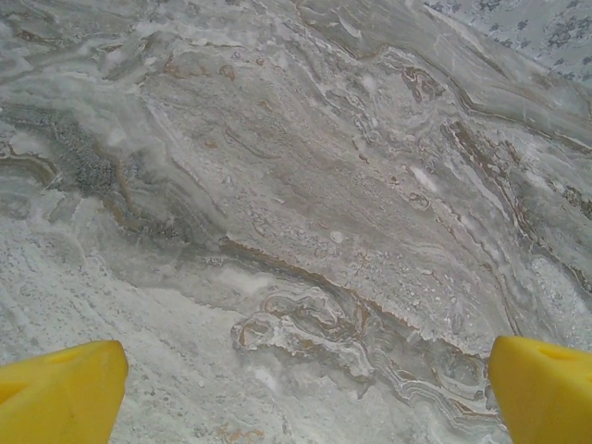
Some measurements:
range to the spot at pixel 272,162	11 inches
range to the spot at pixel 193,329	9 inches
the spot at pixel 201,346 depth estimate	9 inches
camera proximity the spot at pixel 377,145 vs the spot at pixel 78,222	the spot at pixel 78,222
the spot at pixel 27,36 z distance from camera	10 inches
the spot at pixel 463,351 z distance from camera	11 inches
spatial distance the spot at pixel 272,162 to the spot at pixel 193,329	5 inches
